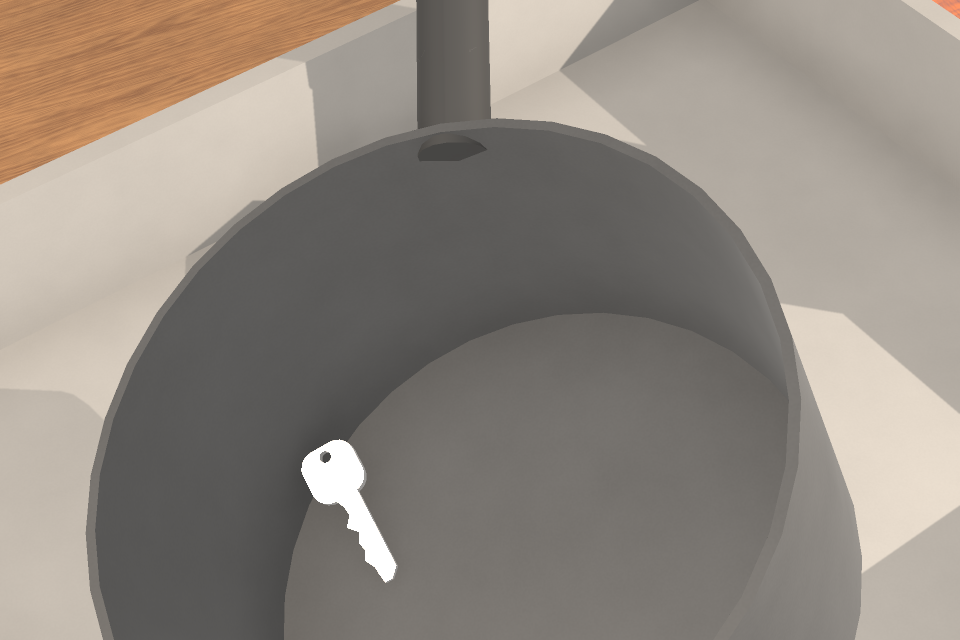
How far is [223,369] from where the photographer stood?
19.98 inches

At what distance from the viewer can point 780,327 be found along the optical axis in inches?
16.02

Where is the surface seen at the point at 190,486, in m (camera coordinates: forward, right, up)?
(0.502, -0.089, -0.051)

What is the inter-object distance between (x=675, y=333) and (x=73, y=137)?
52.25 inches

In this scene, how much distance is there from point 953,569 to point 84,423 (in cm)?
33.4

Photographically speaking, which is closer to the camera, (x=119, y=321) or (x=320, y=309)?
(x=320, y=309)

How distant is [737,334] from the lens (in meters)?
0.512

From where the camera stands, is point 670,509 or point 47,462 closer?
point 670,509

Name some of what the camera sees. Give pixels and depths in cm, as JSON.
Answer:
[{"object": "key", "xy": [345, 491], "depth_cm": 54.6}]

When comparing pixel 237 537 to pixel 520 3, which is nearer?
pixel 237 537

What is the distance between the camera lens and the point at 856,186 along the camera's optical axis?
71.7 cm

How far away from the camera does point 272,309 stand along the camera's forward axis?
51.1 cm

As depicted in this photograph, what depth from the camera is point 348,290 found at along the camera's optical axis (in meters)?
0.526

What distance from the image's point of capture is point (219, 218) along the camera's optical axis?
701 millimetres

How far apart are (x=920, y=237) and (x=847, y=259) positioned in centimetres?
3.5

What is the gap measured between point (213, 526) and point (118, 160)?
7.66 inches

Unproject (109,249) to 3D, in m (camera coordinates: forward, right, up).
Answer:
(0.674, -0.152, 0.029)

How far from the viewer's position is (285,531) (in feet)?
1.813
